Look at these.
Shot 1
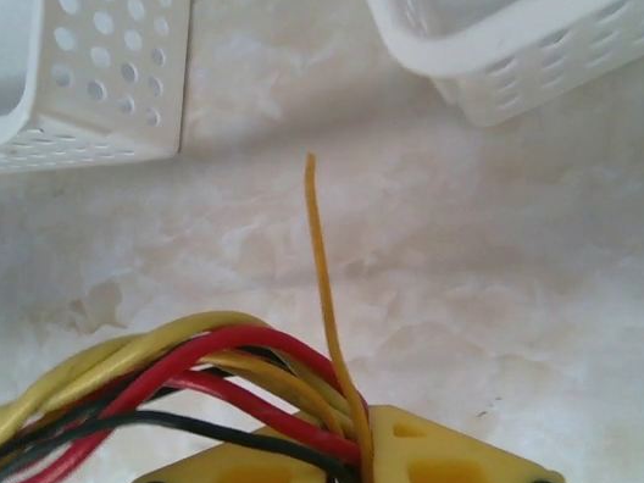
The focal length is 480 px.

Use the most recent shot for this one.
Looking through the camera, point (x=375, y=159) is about 20 cm away.
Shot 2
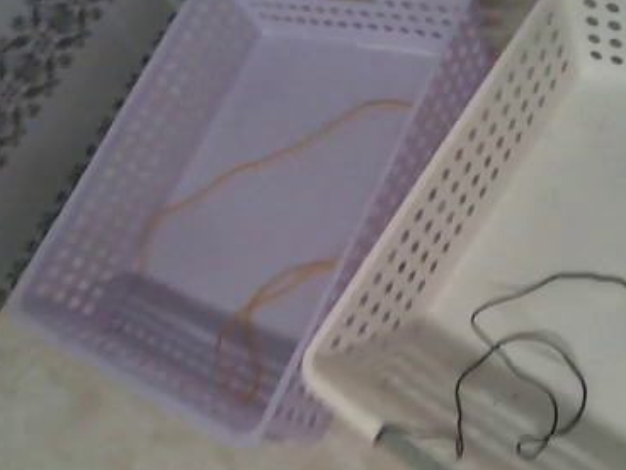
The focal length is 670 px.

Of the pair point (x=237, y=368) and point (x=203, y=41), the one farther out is point (x=203, y=41).
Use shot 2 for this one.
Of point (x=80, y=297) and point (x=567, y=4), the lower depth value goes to point (x=567, y=4).
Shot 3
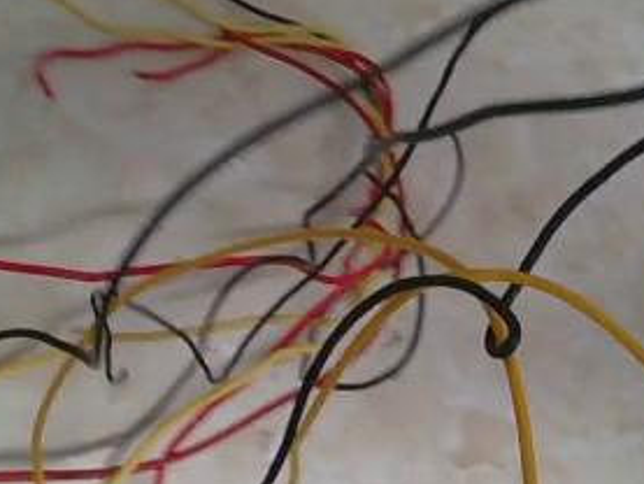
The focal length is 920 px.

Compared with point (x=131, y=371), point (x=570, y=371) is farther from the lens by 14 cm.
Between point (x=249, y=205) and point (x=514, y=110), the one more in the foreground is point (x=249, y=205).
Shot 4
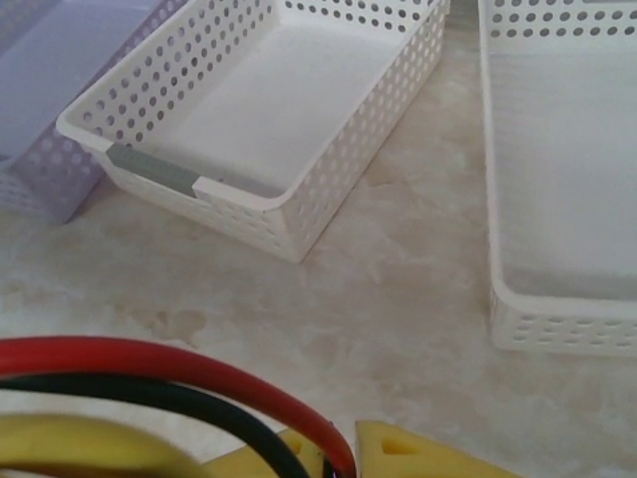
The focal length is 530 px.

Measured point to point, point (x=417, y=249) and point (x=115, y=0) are 50 cm apart.
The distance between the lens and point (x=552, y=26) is 47 cm.
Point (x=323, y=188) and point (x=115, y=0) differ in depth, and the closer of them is point (x=323, y=188).
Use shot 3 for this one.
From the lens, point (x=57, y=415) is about 30 cm away.
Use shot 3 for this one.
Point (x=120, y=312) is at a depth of 33 cm.
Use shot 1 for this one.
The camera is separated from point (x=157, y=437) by 24 cm.
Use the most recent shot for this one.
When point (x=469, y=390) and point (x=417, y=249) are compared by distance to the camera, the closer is point (x=469, y=390).
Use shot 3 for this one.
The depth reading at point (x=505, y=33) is 52 cm.
